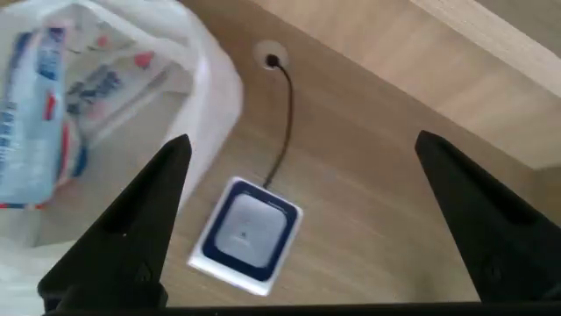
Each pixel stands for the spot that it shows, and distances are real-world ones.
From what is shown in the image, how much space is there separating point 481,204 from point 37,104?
290mm

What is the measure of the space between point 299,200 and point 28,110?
12.08 inches

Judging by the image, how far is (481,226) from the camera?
8.3cm

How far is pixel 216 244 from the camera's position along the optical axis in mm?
324

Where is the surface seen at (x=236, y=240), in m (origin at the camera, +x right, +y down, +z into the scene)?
(-0.051, 0.098, 0.332)

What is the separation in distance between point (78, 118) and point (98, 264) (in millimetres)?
356

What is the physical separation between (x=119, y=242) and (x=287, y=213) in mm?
296

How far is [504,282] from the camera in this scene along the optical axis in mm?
75

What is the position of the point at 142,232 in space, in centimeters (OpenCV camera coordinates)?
(-3.8, 2.1, 7.8)

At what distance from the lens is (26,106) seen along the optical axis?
8.48 inches

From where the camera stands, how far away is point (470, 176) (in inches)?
3.62

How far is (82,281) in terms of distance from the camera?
0.06 m

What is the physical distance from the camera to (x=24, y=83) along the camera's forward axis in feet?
0.71

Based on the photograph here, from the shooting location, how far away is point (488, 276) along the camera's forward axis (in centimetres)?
8.1

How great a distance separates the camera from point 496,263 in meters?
0.08

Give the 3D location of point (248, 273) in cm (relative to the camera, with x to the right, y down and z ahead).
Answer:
(-3.6, 13.5, 32.6)

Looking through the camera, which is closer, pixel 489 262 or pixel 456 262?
pixel 489 262

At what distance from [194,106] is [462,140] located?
490 millimetres

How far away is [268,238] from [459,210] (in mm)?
273
